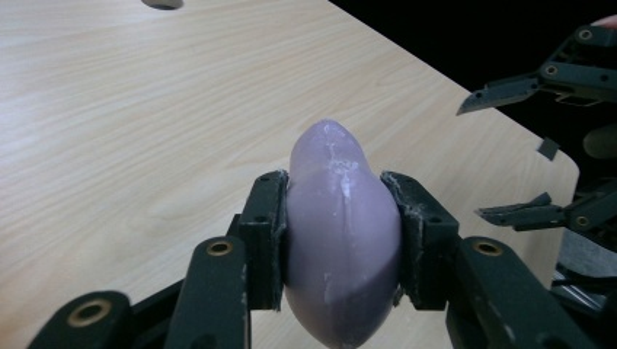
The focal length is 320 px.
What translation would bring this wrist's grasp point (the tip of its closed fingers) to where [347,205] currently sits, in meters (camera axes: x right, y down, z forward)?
(-0.001, 0.001, -0.038)

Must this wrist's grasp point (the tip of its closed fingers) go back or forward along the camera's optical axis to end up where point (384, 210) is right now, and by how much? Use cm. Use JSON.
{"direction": "back", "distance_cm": 3.3}

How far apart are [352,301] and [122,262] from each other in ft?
0.594

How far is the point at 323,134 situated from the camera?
110 mm

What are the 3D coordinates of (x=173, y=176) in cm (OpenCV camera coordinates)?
(-10.4, 0.2, 24.6)

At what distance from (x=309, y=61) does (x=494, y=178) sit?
258 mm

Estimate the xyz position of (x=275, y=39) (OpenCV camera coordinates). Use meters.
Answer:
(-0.041, -0.176, 0.412)

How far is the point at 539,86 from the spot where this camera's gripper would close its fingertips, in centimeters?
15.0

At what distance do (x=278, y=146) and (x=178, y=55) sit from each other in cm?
16.0

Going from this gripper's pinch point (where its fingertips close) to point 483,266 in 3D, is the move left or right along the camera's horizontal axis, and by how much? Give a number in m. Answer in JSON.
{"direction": "right", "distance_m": 0.024}

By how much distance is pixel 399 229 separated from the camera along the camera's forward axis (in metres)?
0.081

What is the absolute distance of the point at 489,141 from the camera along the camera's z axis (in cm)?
39.1

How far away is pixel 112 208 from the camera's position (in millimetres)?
217

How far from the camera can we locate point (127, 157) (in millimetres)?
245

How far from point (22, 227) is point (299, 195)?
0.209 metres

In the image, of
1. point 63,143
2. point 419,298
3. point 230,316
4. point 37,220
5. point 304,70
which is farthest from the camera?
point 304,70

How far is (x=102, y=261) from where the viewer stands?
0.195 m

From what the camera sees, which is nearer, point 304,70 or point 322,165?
point 322,165

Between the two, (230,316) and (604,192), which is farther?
(604,192)

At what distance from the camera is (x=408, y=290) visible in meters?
0.079

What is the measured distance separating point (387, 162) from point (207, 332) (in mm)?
293

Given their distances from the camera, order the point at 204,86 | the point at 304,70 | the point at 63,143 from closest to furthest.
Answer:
the point at 63,143, the point at 204,86, the point at 304,70

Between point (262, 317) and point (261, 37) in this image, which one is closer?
point (262, 317)

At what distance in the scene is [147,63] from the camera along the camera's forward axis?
322 mm

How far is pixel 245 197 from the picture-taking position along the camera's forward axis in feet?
0.829

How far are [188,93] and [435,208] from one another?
288mm

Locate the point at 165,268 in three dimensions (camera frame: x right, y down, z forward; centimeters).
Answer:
(-9.2, 6.1, 20.3)
